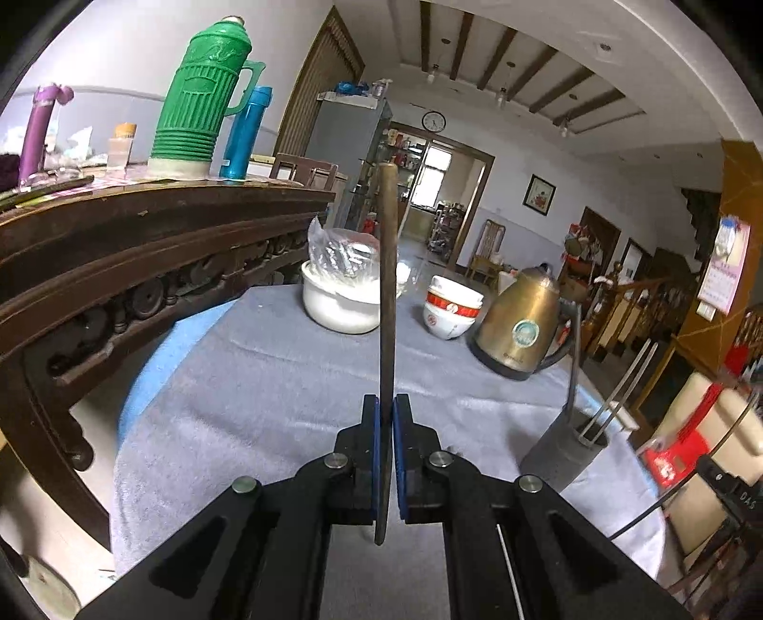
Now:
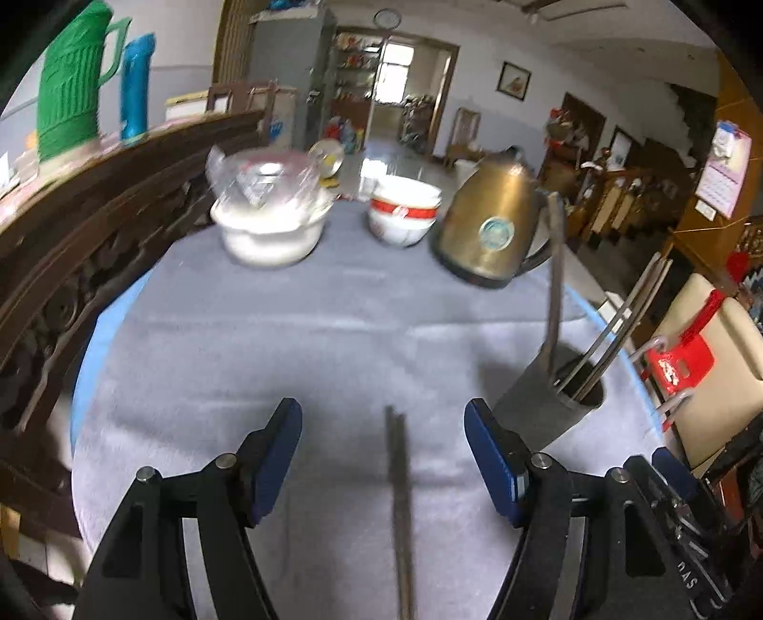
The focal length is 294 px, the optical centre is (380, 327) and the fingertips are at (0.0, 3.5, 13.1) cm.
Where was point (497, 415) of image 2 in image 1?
[522, 467]
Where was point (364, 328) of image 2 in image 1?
[423, 393]
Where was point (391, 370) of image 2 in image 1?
[446, 426]
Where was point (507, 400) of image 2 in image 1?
[528, 458]
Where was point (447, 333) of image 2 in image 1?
[484, 405]
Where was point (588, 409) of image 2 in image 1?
[599, 450]
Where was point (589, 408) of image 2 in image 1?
[600, 448]
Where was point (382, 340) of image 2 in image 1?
[438, 403]
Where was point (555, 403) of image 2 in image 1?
[576, 443]
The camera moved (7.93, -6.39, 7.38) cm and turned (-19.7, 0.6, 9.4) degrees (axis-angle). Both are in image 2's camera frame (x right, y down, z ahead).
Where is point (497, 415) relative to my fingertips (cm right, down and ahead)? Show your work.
Match in image 1: (522, 467)
Lens distortion: too large to triangulate
Depth ≈ 28.1 cm
Right of the camera ≈ 12.2 cm
Down from the camera ≈ 9.2 cm
Offset = (right, down, depth) - fingertips = (12.2, 9.2, 28.1) - (0.0, 3.5, 13.1) = (12.2, 5.7, 15.0) cm
Between the fingers? no
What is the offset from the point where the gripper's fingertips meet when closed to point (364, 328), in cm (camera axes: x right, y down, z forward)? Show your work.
Match in image 1: (423, 393)
Lens distortion: small
Corrected for the turn = (423, 393) rotated by (19.7, -0.6, -9.4) degrees = (421, 284)
Disparity in x = 421 - 364 = 57 px
Pixels from centre = 421 - 380 = 41 px
Depth = (focal length · move right - pixels from centre · move ahead) / disparity = (294 · 7.93 - 41 · 7.38) / 57 = (2331.42 - 302.58) / 57 = 2028.84 / 57 = 35.6 cm
Right of the camera = (x - centre x) · depth / focal length = (364 - 380) · 35.6 / 294 = -1.9 cm
Down from the camera = (y - centre y) · depth / focal length = (328 - 327) · 35.6 / 294 = 0.1 cm
Offset = (right, down, depth) - fingertips = (-1.9, 0.1, 35.6) - (0.0, 3.5, 13.1) = (-1.9, -3.4, 22.5) cm
Between the fingers? no
